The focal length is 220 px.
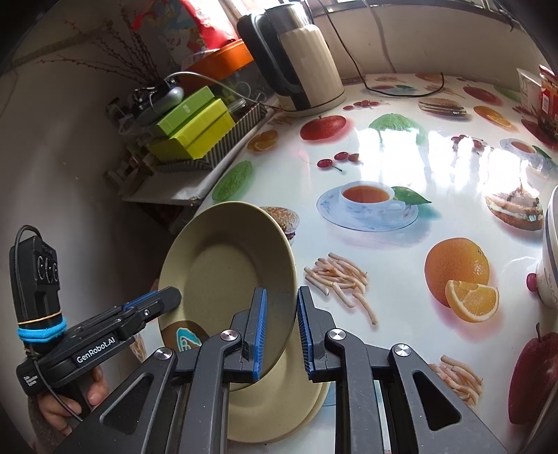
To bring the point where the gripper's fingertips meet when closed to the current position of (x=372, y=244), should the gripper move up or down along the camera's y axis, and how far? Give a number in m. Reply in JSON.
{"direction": "up", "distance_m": 0.030}

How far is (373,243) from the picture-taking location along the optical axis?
181mm

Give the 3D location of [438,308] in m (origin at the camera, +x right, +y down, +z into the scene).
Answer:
(0.122, 0.054, 0.125)

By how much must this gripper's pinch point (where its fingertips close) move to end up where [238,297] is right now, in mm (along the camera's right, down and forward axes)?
(-30, 6, 18)

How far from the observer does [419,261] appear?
152 millimetres

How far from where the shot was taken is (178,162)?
48.2cm

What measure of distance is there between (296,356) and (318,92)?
16.04 inches

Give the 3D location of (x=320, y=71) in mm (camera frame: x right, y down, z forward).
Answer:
(77, -303, 299)

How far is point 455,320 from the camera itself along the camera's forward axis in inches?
4.42

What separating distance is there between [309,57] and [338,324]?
403mm

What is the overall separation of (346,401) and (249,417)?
0.140 metres

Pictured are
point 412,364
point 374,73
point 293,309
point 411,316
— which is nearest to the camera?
point 412,364

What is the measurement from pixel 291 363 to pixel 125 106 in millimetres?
1106

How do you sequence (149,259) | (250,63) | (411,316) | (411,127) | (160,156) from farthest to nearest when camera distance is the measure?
(149,259) → (160,156) → (250,63) → (411,127) → (411,316)

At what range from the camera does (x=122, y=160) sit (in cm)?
74.3

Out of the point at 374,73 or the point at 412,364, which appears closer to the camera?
the point at 412,364

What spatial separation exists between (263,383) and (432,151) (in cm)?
30.8

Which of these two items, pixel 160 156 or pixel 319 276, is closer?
pixel 319 276

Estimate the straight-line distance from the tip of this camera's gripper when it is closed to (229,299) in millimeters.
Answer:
44

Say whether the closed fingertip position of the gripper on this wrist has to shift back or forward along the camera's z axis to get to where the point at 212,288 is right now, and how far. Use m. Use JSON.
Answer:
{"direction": "forward", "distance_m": 0.034}

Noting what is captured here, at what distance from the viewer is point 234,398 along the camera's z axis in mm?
146

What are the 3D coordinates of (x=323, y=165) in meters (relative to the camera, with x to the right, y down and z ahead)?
(0.059, -0.095, 0.269)

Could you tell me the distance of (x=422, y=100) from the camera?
26.2 centimetres

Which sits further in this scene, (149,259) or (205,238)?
(149,259)

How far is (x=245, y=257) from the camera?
0.155 m

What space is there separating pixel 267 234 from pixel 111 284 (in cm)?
104.8

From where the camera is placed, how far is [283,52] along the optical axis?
265mm
